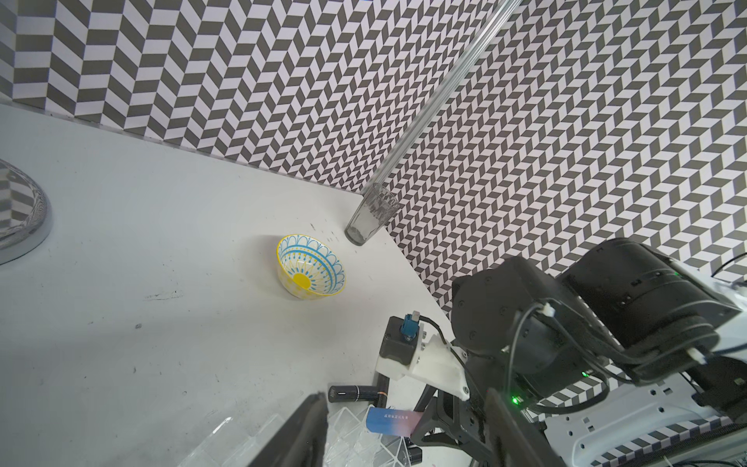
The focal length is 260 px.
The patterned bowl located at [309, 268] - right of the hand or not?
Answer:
Nope.
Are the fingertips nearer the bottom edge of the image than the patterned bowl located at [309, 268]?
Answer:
Yep.
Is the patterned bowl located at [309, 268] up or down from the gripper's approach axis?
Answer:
Down.
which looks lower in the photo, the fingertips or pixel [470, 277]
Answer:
The fingertips.
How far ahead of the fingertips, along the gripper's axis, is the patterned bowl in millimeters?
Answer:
Approx. 349 mm.
